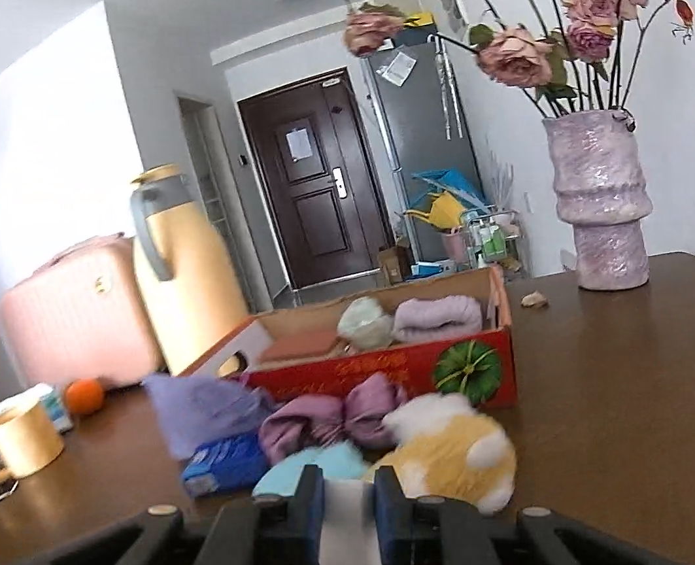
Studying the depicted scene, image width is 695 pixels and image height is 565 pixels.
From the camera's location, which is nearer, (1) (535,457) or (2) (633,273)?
(1) (535,457)

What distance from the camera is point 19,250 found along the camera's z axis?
9.924 ft

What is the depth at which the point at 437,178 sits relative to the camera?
2804mm

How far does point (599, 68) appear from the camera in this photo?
19.36 inches

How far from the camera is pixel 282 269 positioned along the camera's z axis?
16.835 feet

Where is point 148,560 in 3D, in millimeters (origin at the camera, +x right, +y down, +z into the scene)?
(-36, 48, 70)

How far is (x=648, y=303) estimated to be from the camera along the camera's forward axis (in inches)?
20.29

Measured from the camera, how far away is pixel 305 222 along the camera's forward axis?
507.3cm

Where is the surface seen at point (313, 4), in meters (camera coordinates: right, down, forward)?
(-0.303, -2.574, 3.937)

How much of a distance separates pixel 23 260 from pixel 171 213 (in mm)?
3223

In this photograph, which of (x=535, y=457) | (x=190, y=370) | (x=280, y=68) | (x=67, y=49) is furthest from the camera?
(x=280, y=68)

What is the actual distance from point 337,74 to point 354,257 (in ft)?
6.400

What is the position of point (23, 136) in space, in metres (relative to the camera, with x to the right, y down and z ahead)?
(-2.295, -1.145, 2.831)

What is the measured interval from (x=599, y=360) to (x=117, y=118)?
3104mm

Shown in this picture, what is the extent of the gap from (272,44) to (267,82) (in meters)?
0.437

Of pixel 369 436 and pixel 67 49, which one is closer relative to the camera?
pixel 369 436

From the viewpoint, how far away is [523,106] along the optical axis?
1.614 metres

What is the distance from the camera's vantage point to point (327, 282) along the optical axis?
5.130 meters

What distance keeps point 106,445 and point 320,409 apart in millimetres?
339

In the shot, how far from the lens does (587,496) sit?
0.252 metres

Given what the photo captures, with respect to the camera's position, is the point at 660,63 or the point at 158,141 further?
the point at 158,141

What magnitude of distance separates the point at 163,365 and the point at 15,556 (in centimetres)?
43.4

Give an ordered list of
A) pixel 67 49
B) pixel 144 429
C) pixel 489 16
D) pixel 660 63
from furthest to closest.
pixel 67 49, pixel 489 16, pixel 660 63, pixel 144 429
